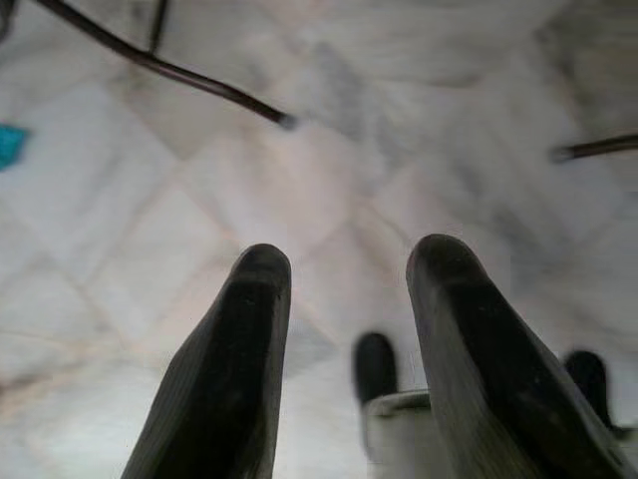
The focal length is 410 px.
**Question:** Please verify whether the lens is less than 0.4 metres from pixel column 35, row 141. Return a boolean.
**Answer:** false

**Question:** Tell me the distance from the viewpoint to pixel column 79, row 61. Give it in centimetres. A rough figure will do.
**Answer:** 81 centimetres

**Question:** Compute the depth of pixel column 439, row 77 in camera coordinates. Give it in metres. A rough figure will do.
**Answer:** 0.79 metres

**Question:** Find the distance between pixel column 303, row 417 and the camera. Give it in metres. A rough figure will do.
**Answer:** 0.64 metres

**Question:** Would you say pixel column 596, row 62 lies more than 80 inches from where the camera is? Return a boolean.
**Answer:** false

